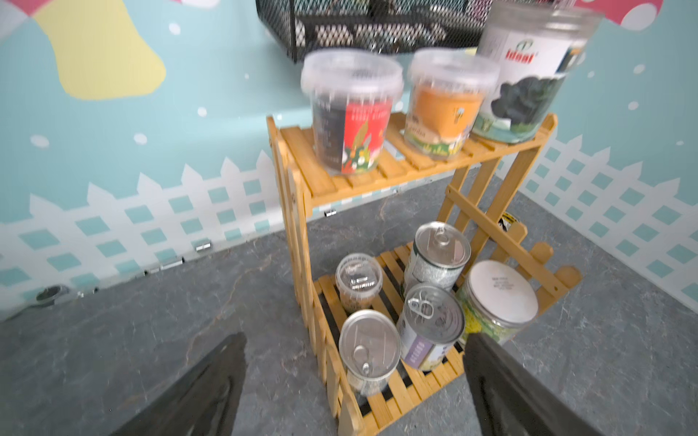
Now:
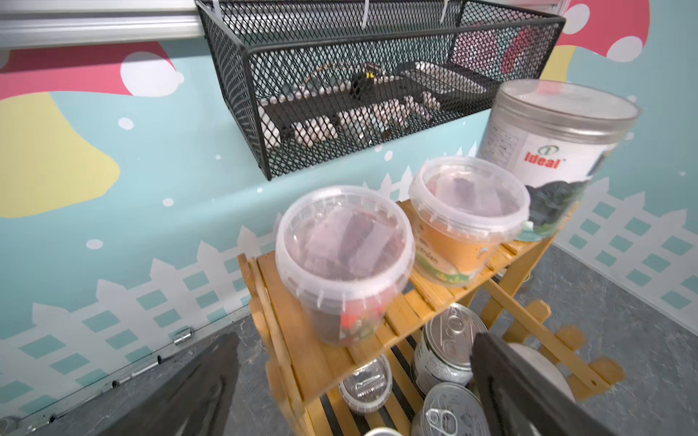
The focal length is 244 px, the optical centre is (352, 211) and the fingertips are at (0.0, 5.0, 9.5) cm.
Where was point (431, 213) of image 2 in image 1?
[420, 78]
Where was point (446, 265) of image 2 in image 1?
[431, 135]
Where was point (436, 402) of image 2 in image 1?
[418, 295]
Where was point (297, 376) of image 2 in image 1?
[308, 185]
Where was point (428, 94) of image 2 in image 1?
[436, 25]
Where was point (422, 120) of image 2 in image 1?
[428, 43]
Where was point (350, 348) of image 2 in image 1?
[350, 178]
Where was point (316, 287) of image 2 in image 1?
[331, 83]
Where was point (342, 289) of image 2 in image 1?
[349, 83]
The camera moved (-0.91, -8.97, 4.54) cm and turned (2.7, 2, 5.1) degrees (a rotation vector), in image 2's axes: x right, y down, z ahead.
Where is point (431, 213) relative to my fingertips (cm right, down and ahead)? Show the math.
Same point in image 1: (420, 78)
Lens distortion: small, but non-square pixels can throw off triangulation
Estimated depth: about 13.9 cm
Right of the camera = (x - centre x) * depth / focal length = (431 - 352) * 13.9 / 244 = 4.5 cm
Down from the camera = (y - centre y) * depth / focal length = (213 - 211) * 13.9 / 244 = 0.1 cm
Offset = (right, down, depth) - fingertips = (4.5, 0.1, 13.9) - (0.0, 5.0, 9.5) = (4.5, -4.9, 4.4) cm
Is that point where the fingertips would close? no
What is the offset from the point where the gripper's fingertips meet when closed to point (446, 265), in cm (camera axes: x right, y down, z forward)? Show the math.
Same point in image 1: (431, 135)
Lens distortion: small
With the camera's turn undone = (431, 135) rotated by (-2.7, -2, -5.1) degrees = (414, 142)
Parallax in y = 142 - 265 = -123 px
Pixels from centre = 142 - 211 = -69 px
Depth = (focal length * move down - pixels from centre * move ahead) / parallax = (244 * (-8.97) - (-69) * 4.54) / (-123) = (-2188.68 - (-313.26)) / (-123) = -1875.42 / (-123) = 15.2 cm
Right of the camera: about 5.9 cm
Down from the camera: about 3.2 cm
Offset = (right, down, depth) - fingertips = (5.9, 3.2, 15.2) - (0.0, 5.0, 9.5) = (5.9, -1.8, 5.7) cm
Is that point where the fingertips would close? no
